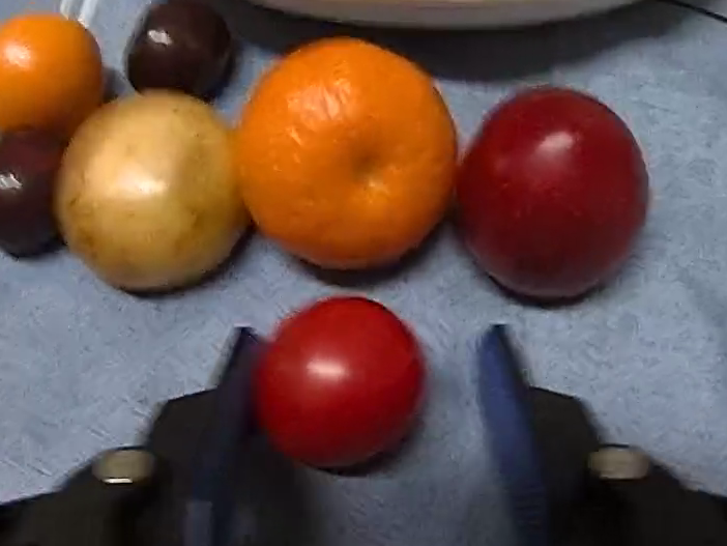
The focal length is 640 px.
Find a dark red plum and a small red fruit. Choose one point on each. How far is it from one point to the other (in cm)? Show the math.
Dark red plum: at (551, 190), depth: about 11.2 cm
Small red fruit: at (338, 383), depth: about 10.0 cm
Offset in the image plane: about 4.9 cm
Depth offset = 11.2 - 10.0 = 1.2 cm
Distance = sqrt(offset in the image plane^2 + depth offset^2) = sqrt(4.9^2 + 1.2^2) = 5.0 cm
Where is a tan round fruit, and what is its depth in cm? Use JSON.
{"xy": [150, 190], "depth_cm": 12.3}
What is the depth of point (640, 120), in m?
0.156
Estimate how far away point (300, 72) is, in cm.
12.1
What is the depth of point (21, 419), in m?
0.120
